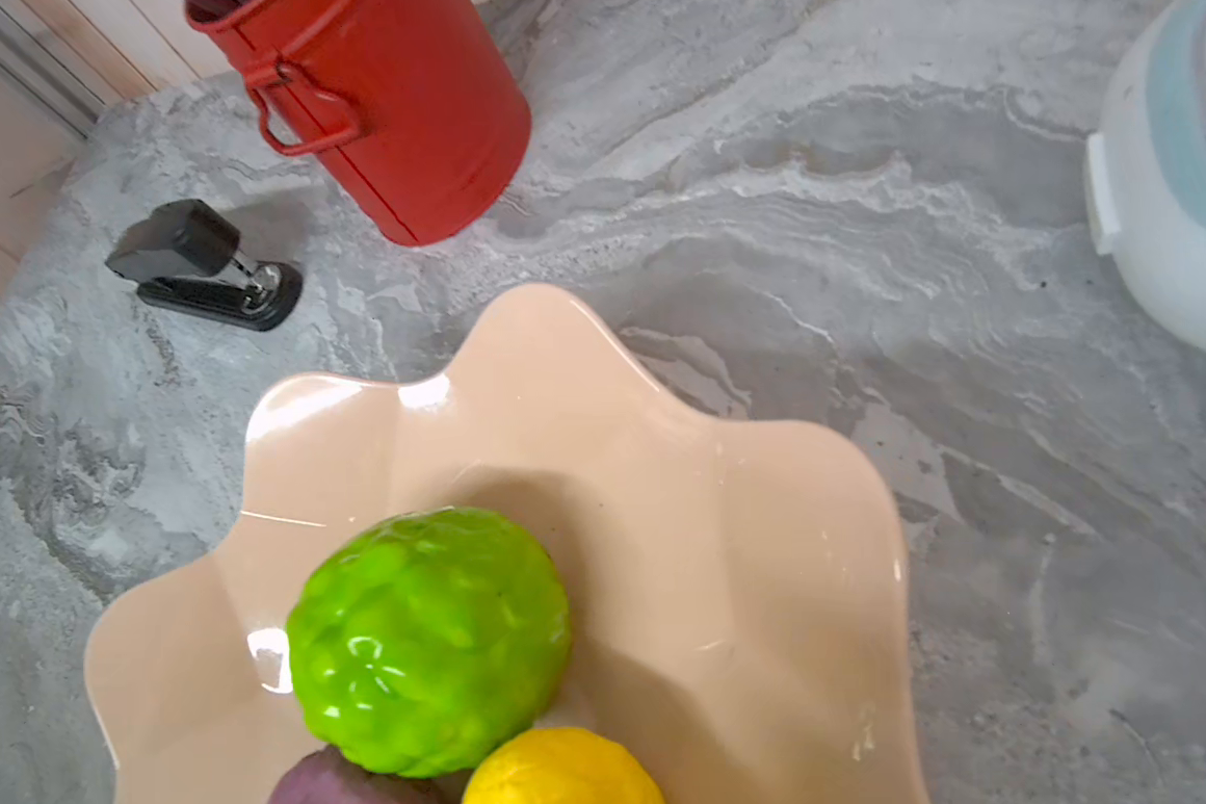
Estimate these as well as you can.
Q: Does the bumpy lime-green ball at (430, 631) measure wider than 2 inches across? Format: JSON
A: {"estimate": true}
Q: Say the depth of the bowl. In inches, please. Format: JSON
A: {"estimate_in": 6.6}
Q: What's the camera's distance to the small yellow fruit? In inches, please. Format: JSON
A: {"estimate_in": 6.1}
